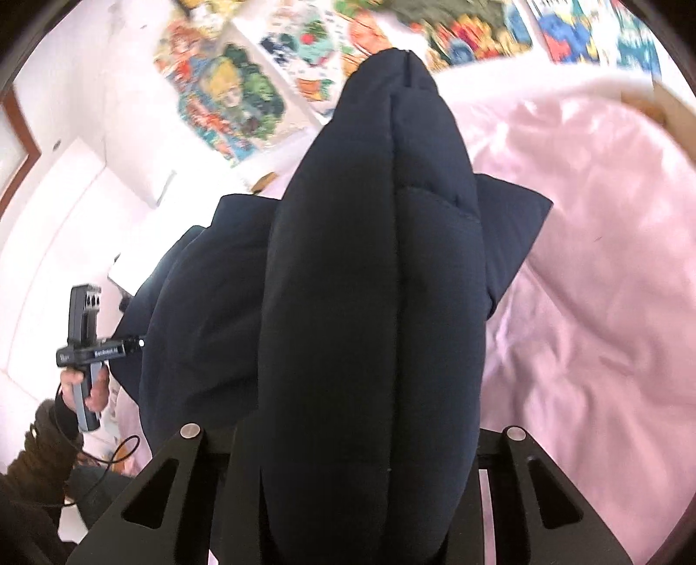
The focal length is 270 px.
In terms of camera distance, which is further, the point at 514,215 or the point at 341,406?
the point at 514,215

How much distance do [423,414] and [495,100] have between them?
1.765 ft

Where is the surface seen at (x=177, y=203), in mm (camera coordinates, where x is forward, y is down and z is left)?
(1495, -634, 1179)

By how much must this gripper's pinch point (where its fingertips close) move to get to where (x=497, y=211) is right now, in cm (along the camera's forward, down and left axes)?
(3.5, -9.6, -10.2)

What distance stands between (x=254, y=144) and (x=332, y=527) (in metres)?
0.982

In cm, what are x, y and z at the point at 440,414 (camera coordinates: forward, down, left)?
(5.5, 2.7, -2.0)

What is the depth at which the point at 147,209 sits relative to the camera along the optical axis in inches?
65.13

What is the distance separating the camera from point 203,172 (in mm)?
1056

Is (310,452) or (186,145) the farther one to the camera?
(186,145)

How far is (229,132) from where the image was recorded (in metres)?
0.759

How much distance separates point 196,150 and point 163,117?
9.46 inches

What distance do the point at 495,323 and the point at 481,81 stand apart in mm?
496

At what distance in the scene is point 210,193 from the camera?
1.204 meters

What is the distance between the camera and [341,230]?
0.072 meters

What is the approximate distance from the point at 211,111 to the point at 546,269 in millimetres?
1016

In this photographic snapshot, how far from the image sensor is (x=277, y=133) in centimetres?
69.9

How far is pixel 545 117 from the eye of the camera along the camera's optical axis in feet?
0.824

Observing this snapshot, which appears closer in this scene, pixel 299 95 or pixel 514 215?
pixel 514 215

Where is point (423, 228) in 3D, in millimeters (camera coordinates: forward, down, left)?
(73, -19, -21)

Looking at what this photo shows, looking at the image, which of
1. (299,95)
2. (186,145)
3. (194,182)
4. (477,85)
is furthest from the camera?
(194,182)

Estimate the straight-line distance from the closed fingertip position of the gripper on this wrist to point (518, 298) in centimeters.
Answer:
13.7

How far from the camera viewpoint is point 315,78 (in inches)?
18.84

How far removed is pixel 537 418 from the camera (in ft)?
0.407

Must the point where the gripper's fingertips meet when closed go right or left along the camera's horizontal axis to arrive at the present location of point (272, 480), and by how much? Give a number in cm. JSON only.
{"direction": "left", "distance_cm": 2.0}

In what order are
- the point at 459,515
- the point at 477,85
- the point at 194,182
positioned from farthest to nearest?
the point at 194,182 > the point at 477,85 > the point at 459,515

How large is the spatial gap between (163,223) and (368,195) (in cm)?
228.1

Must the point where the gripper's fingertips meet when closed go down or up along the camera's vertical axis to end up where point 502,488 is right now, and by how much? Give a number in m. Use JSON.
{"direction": "down", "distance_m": 0.019}
